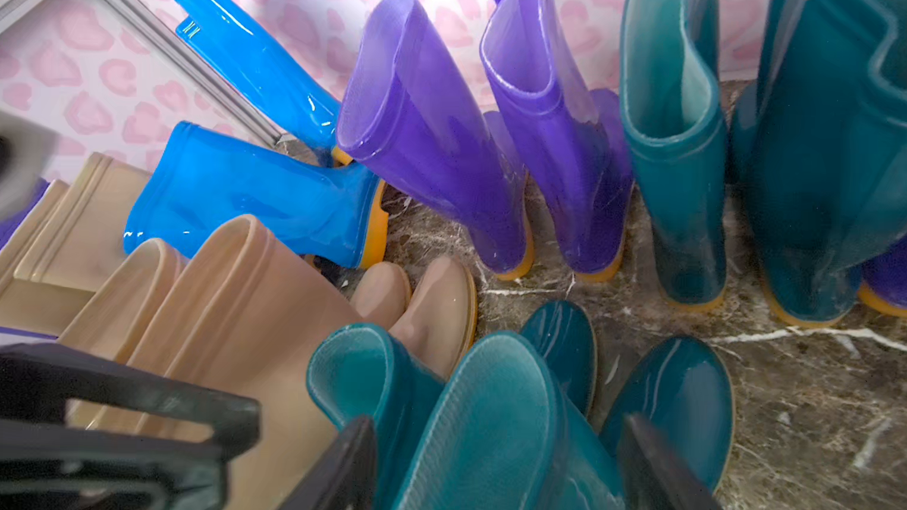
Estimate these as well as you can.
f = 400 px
A scanner reads this picture one horizontal line at a time, beginning with the bottom line. Which of the glossy dark teal rubber boot located at (x=670, y=28) or the purple rain boot located at (x=563, y=120) does it reach first? Return JSON.

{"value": "the purple rain boot"}

If I tell the robot to shift its gripper leftward in the camera frame, will that help it reach the glossy dark teal rubber boot located at (x=670, y=28)? Return JSON.

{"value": "no"}

If the camera had to face the glossy dark teal rubber boot located at (x=670, y=28) squarely, which way would it rotate, left or right? Return JSON.

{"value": "right"}

